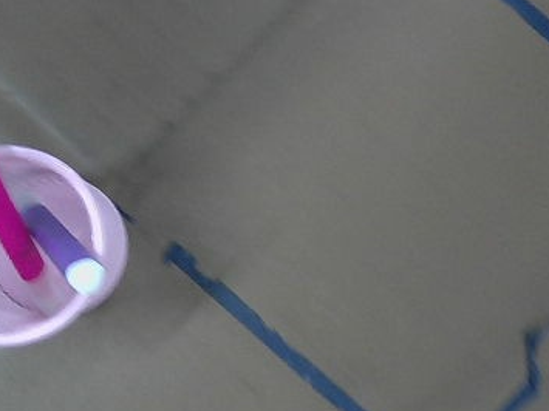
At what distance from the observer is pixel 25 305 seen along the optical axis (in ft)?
1.254

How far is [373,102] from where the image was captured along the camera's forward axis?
16.61 inches

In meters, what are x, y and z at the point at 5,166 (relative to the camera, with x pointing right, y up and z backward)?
(-0.125, 0.019, -0.323)

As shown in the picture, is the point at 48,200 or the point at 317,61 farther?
the point at 317,61

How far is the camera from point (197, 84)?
416 mm

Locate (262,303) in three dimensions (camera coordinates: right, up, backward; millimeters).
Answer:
(-7, -56, -411)

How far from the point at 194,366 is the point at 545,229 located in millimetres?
214

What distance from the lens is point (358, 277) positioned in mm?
416

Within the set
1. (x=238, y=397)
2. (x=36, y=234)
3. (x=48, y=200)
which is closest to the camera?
(x=36, y=234)

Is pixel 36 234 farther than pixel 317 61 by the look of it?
No

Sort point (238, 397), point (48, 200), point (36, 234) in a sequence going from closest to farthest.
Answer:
point (36, 234), point (48, 200), point (238, 397)

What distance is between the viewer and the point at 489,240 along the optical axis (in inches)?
16.61

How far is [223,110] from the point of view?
1.365 ft

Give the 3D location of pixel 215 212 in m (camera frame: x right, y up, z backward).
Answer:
(-0.034, -0.004, -0.412)

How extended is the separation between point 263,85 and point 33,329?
0.641 feet

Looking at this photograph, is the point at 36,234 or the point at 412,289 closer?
the point at 36,234

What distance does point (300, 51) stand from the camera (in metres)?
0.421

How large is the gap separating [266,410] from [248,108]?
6.84 inches

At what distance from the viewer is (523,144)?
42.6 centimetres

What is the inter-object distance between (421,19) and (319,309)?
17.8 cm

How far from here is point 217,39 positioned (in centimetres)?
41.8

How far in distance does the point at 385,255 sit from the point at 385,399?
0.082 metres

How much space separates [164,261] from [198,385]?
0.241 feet
